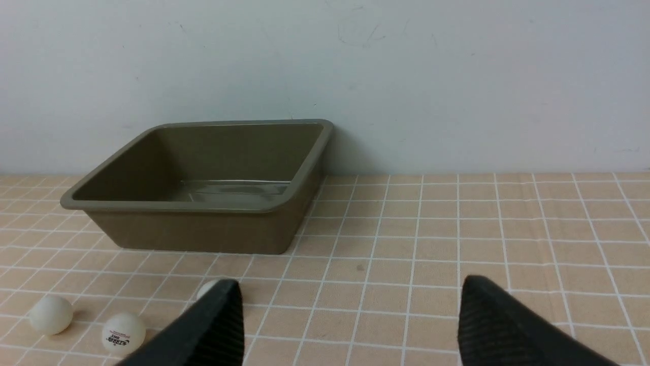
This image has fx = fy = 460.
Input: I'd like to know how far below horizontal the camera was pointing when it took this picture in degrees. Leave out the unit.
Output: 30
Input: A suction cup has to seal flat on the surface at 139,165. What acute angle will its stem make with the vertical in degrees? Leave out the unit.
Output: 79
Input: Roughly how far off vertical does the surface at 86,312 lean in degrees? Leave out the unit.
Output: 90
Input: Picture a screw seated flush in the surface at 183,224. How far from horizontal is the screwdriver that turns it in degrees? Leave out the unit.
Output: 15
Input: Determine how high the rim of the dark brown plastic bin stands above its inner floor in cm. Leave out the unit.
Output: 9.1
